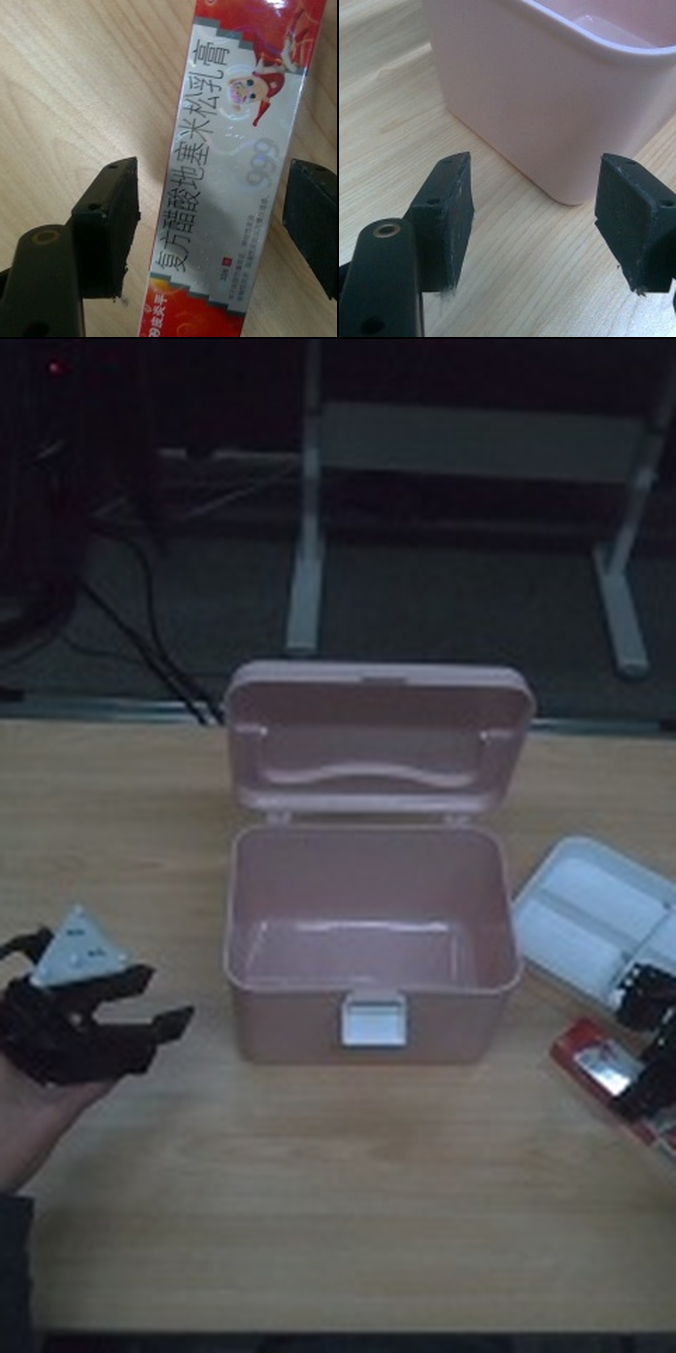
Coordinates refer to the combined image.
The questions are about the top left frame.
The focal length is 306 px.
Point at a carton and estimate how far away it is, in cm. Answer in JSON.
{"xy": [227, 176], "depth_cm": 10.6}
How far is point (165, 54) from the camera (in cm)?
12.2
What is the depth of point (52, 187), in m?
0.136
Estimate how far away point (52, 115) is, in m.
0.130
